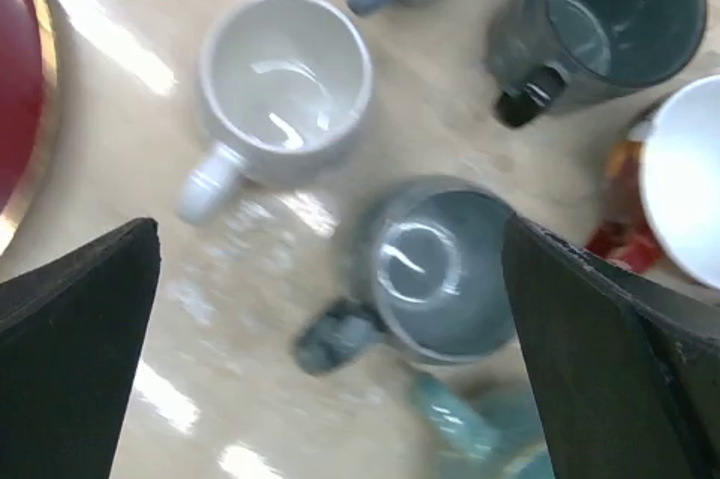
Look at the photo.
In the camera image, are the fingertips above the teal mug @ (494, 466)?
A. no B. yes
B.
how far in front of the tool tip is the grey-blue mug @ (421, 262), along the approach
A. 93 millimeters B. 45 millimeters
A.
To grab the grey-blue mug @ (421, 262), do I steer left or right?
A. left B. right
B.
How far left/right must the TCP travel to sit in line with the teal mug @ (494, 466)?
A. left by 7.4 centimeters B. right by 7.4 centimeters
B.
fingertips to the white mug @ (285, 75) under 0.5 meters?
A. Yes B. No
A.
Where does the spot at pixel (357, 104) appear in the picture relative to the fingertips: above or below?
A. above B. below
A.
